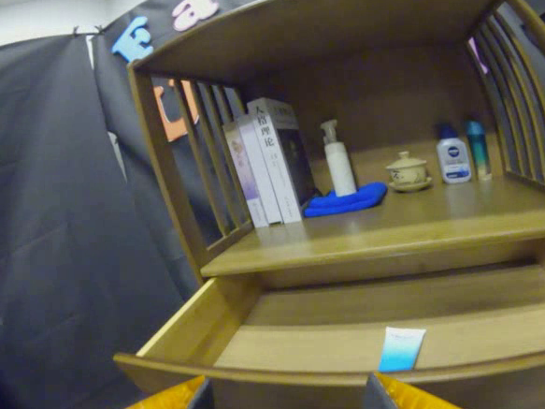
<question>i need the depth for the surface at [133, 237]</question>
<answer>Looks like 45.5 inches.</answer>
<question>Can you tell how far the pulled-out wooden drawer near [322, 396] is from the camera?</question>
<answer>The pulled-out wooden drawer near [322, 396] sits about 5.3 inches away.</answer>
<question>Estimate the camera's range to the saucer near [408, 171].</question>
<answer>Roughly 20.7 inches.</answer>
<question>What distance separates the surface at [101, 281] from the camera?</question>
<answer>Approximately 38.8 inches.</answer>
